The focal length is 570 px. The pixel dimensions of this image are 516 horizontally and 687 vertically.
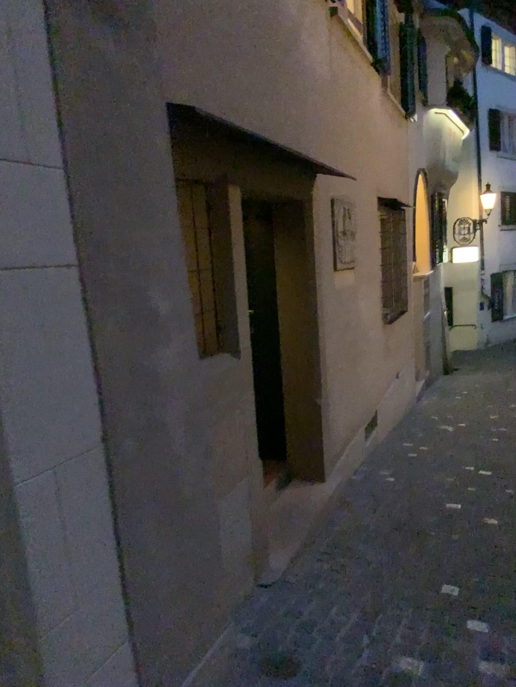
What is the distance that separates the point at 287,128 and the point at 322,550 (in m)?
2.66

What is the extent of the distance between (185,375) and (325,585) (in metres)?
1.94

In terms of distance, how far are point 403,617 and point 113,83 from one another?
2.58m

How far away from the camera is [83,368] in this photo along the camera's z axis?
1251 millimetres

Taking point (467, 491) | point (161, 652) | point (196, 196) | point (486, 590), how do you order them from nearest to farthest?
point (161, 652), point (196, 196), point (486, 590), point (467, 491)

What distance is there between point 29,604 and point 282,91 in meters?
3.32

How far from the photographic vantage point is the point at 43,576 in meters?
1.12

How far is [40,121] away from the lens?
116 cm

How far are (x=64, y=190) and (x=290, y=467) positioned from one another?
11.5 ft

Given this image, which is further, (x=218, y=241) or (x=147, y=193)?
(x=218, y=241)

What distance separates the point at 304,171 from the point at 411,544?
2.45m

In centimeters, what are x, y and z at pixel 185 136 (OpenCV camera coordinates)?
(-30, -84, 243)

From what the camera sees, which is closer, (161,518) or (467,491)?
(161,518)

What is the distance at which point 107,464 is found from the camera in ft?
4.30

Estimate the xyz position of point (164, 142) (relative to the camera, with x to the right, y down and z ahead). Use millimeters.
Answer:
(-260, -542, 1602)

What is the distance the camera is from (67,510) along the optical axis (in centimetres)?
119

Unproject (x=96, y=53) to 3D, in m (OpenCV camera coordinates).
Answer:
(-0.37, -0.66, 1.33)

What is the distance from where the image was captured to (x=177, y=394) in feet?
5.15

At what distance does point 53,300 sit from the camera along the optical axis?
1.18m

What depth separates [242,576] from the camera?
199 centimetres

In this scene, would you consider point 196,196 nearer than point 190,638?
No

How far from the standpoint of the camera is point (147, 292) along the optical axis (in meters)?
1.48

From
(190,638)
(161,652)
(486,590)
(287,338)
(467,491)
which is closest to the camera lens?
(161,652)
